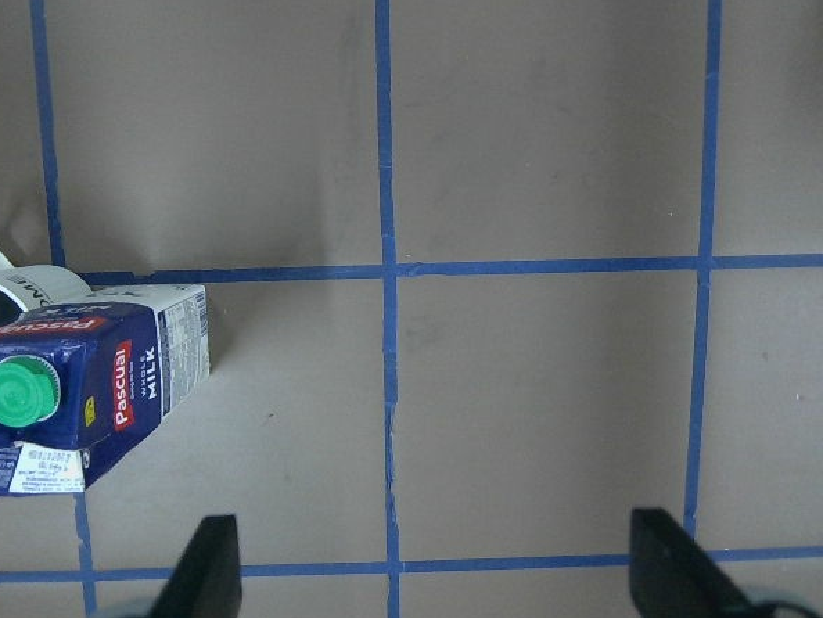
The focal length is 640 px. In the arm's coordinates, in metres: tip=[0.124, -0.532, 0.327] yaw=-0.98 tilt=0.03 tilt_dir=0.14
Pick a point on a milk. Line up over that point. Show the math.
Milk: pixel (76, 391)
Going straight down, the gripper lands at: (393, 335)
Offset right in the image ≈ -0.150 m
Offset up in the image ≈ 0.006 m (measured in the arm's xy plane; from this camera angle, the point appears below the landing spot)
Image right, in the arm's axes = (cos(yaw), sin(yaw)) = (cos(-0.98), sin(-0.98)) = (0.557, -0.830)
Image up, in the arm's axes = (-sin(yaw), cos(yaw)) = (0.830, 0.557)
Move = offset right · image right + offset up · image up = -0.150 · (0.557, -0.830) + 0.006 · (0.830, 0.557) = (-0.079, 0.128) m
New position = tip + move = (0.124, -0.532) + (-0.079, 0.128) = (0.045, -0.404) m
Length of the move = √((-0.079)² + 0.128²) = 0.150 m
Lined up to begin with (within 0.02 m)? 0.150 ≥ 0.02, so no
